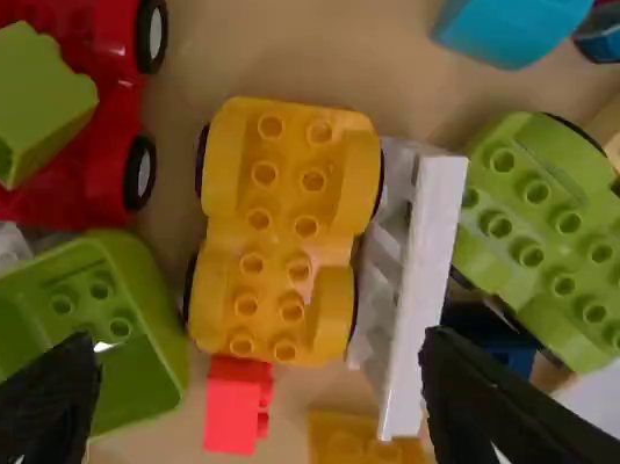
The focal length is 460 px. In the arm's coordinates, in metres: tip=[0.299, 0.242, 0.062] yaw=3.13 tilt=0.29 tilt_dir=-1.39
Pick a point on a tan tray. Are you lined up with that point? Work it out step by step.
Tan tray: pixel (307, 5)
Where the gripper would land: (270, 264)
Gap right in the image ~ 0.013 m
Gap up in the image ~ 0.087 m
Image right, in the arm's axes = (cos(yaw), sin(yaw)) = (cos(3.13), sin(3.13)) = (-1.000, 0.012)
Image up, in the arm's axes = (-sin(yaw), cos(yaw)) = (-0.012, -1.000)
Move = gap right * image right + gap up * image up = 0.013 * (-1.000, 0.012) + 0.087 * (-0.012, -1.000) = (-0.014, -0.087) m
Goal = tip + move = (0.299, 0.242) + (-0.014, -0.087) = (0.285, 0.155) m
Length of the move = sqrt((-0.014)**2 + (-0.087)**2) = 0.088 m
Lined up (within 0.02 m)? 0.088 >= 0.02, so no
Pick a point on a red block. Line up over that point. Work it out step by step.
Red block: pixel (239, 383)
Where the gripper would land: (270, 264)
Gap right in the image ~ -0.010 m
Gap up in the image ~ -0.045 m
Image right, in the arm's axes = (cos(yaw), sin(yaw)) = (cos(3.13), sin(3.13)) = (-1.000, 0.012)
Image up, in the arm's axes = (-sin(yaw), cos(yaw)) = (-0.012, -1.000)
Move = gap right * image right + gap up * image up = -0.010 * (-1.000, 0.012) + (-0.045) * (-0.012, -1.000) = (0.011, 0.045) m
Goal = tip + move = (0.299, 0.242) + (0.011, 0.045) = (0.310, 0.287) m
Length of the move = sqrt(0.011**2 + 0.045**2) = 0.046 m
Lined up already (within 0.02 m)? 0.046 >= 0.02, so no
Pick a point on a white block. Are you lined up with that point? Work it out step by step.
White block: pixel (404, 261)
Where the gripper would land: (270, 264)
Gap right in the image ~ 0.042 m
Gap up in the image ~ 0.004 m
Image right, in the arm's axes = (cos(yaw), sin(yaw)) = (cos(3.13), sin(3.13)) = (-1.000, 0.012)
Image up, in the arm's axes = (-sin(yaw), cos(yaw)) = (-0.012, -1.000)
Move = gap right * image right + gap up * image up = 0.042 * (-1.000, 0.012) + 0.004 * (-0.012, -1.000) = (-0.042, -0.003) m
Goal = tip + move = (0.299, 0.242) + (-0.042, -0.003) = (0.257, 0.239) m
Length of the move = sqrt((-0.042)**2 + (-0.003)**2) = 0.042 m
Lined up (within 0.02 m)? 0.042 >= 0.02, so no
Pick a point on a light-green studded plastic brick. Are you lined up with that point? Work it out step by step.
Light-green studded plastic brick: pixel (12, 101)
Where the gripper would land: (270, 264)
Gap right in the image ~ -0.069 m
Gap up in the image ~ 0.053 m
Image right, in the arm's axes = (cos(yaw), sin(yaw)) = (cos(3.13), sin(3.13)) = (-1.000, 0.012)
Image up, in the arm's axes = (-sin(yaw), cos(yaw)) = (-0.012, -1.000)
Move = gap right * image right + gap up * image up = -0.069 * (-1.000, 0.012) + 0.053 * (-0.012, -1.000) = (0.068, -0.054) m
Goal = tip + move = (0.299, 0.242) + (0.068, -0.054) = (0.367, 0.188) m
Length of the move = sqrt(0.068**2 + (-0.054)**2) = 0.087 m
Lined up (within 0.02 m)? 0.087 >= 0.02, so no
